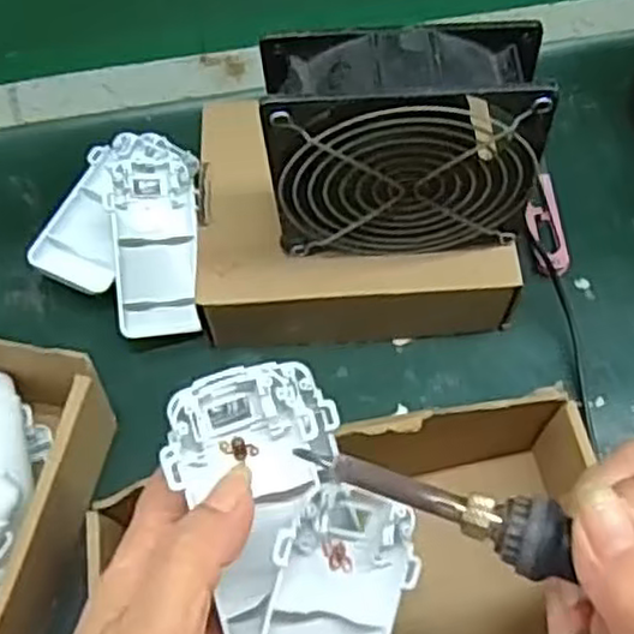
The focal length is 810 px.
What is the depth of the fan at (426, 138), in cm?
37.2
